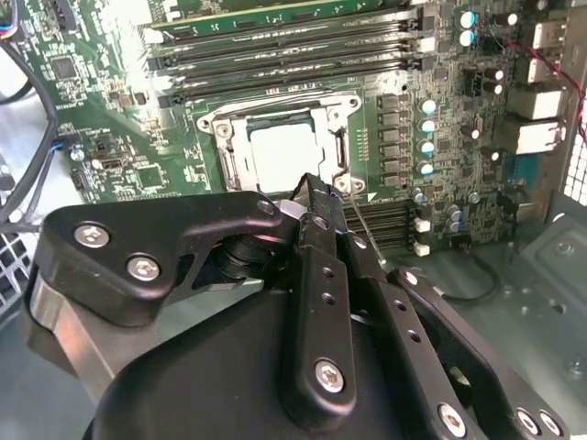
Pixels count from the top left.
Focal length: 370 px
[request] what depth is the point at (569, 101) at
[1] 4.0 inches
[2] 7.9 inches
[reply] [2]
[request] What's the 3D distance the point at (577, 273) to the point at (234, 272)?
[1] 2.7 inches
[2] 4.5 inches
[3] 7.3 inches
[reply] [3]
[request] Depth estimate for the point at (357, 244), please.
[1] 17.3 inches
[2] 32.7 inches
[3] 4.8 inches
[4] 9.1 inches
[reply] [3]
